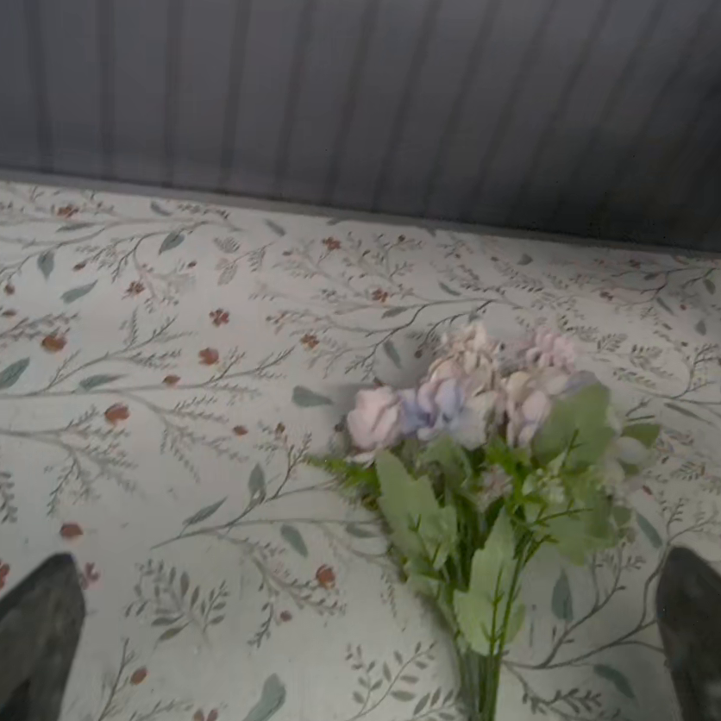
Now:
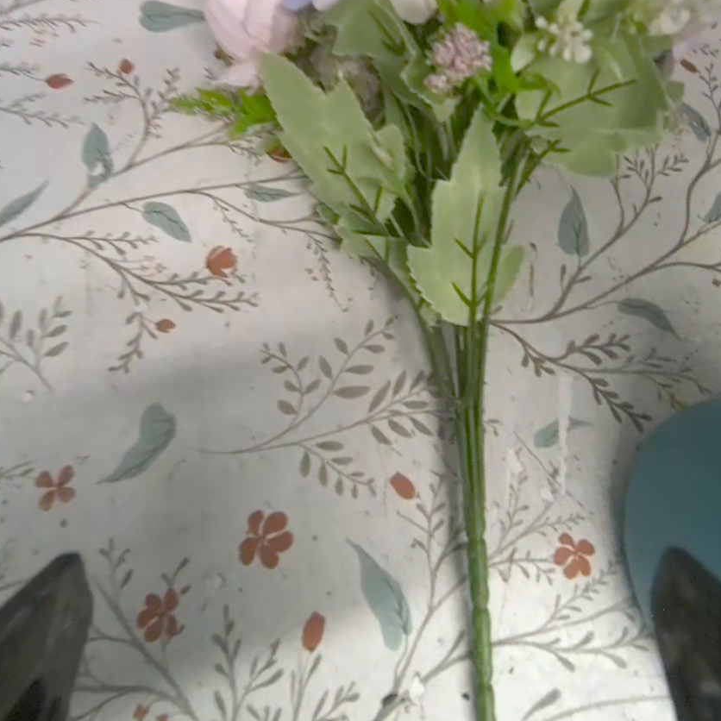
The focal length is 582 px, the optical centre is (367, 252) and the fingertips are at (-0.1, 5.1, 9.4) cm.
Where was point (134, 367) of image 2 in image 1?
[264, 644]
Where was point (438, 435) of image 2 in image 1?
out of view
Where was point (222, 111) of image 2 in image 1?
[338, 470]
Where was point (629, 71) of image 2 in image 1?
[589, 503]
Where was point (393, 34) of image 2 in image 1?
[458, 456]
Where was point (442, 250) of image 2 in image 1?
[476, 596]
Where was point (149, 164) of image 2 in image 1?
[287, 497]
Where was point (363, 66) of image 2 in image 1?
[435, 466]
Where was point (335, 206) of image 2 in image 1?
[405, 551]
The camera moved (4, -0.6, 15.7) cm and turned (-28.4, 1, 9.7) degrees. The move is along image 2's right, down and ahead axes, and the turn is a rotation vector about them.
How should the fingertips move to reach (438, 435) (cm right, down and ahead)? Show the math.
Same point in image 1: out of view, so can't triangulate
Depth ≈ 20.9 cm
Right of the camera ≈ 2.5 cm
Down from the camera ≈ 6.1 cm
Offset = (right, down, depth) - fingertips = (2.5, 6.1, 20.9) - (-0.1, 5.1, 9.4) = (2.6, 1.0, 11.5) cm
Between the fingers? no
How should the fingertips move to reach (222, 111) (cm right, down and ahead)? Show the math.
Same point in image 1: (338, 470)
Lens distortion: small
Without the rotation = (338, 470) rotated by (28.4, -1, -9.7) degrees = (341, 175)
Shift in x = 341 - 222 = 119 px
Pixels from centre = 341 - 367 = -26 px
Depth = (focal length × move right - pixels from centre × move ahead) / shift = (582 × 4 - (-26) × 15.7) / 119 = (2328 - (-408.2)) / 119 = 2736.2 / 119 = 23.0 cm
Right of the camera ≈ -5.8 cm
Down from the camera ≈ -5.2 cm
Offset = (right, down, depth) - fingertips = (-5.8, -5.2, 23.0) - (-0.1, 5.1, 9.4) = (-5.7, -10.3, 13.6) cm
Between the fingers? no
